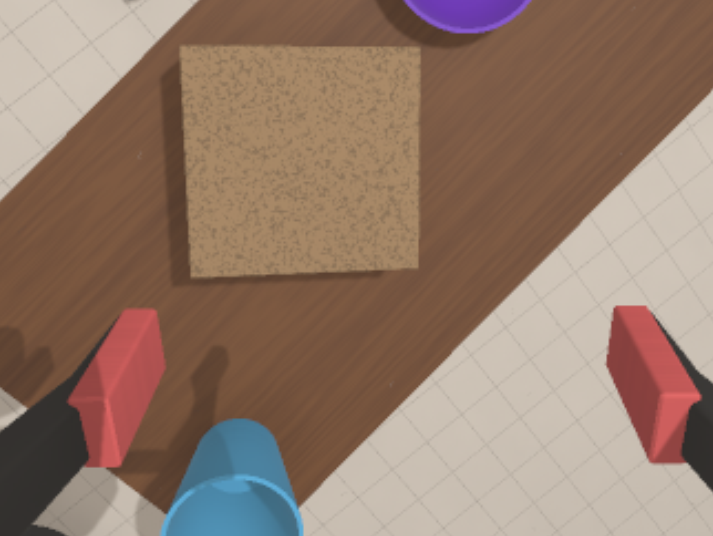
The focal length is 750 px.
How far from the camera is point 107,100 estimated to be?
477mm

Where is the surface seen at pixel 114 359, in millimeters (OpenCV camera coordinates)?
(-42, 16, 133)

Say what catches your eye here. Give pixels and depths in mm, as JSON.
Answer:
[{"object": "cup", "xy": [233, 519], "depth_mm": 524}, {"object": "box", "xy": [302, 158], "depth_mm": 436}]

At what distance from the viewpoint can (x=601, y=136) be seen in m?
0.525

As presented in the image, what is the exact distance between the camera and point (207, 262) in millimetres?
444

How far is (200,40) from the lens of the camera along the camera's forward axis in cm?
47.5

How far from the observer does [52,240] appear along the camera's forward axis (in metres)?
0.494

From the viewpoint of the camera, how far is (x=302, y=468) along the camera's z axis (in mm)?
557

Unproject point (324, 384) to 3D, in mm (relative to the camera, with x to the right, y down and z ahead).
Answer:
(-23, 83, 543)

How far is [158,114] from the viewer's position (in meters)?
0.483

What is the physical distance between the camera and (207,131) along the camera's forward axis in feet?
1.395
